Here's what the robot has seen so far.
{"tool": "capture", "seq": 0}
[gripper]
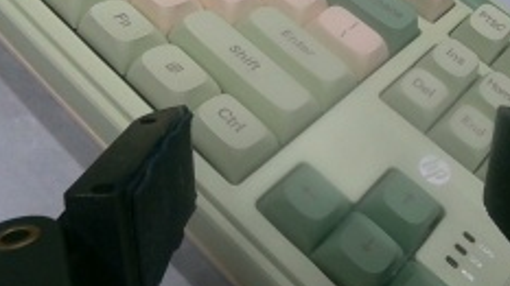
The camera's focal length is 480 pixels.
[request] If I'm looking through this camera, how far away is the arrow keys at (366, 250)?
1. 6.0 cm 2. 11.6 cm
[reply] 2.
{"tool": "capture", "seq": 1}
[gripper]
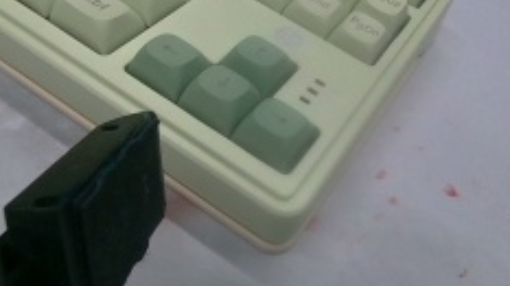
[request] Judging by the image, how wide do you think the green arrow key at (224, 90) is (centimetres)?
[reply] 1.7 cm.
